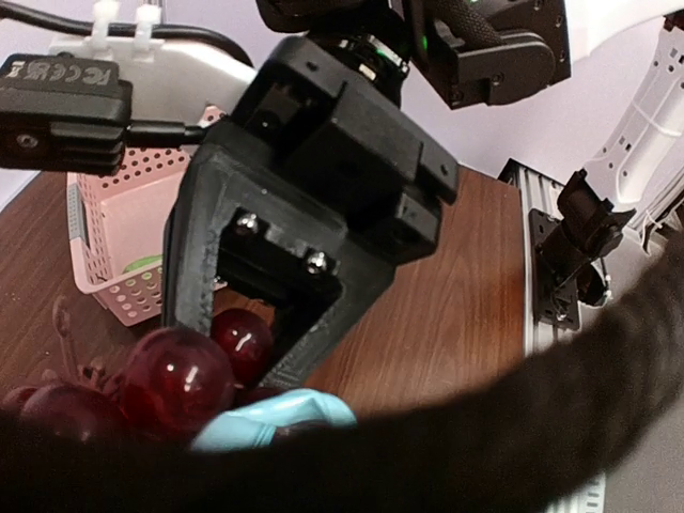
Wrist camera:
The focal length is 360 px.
Please tell me the depth of the point at (82, 37) as seen from the camera. -> Approximately 6.8 centimetres.
Which one is less deep in the scene, the point at (346, 285) or the point at (407, 387)? -> The point at (346, 285).
Is it the case that the point at (262, 246) lies farther from the camera than the point at (534, 283)? -> No.
Does the point at (407, 200) appear closer to the camera than the point at (544, 229) in this picture? -> Yes.
Give an estimate of the distance between the point at (407, 387) and the point at (407, 200). -> Approximately 26.2 centimetres.
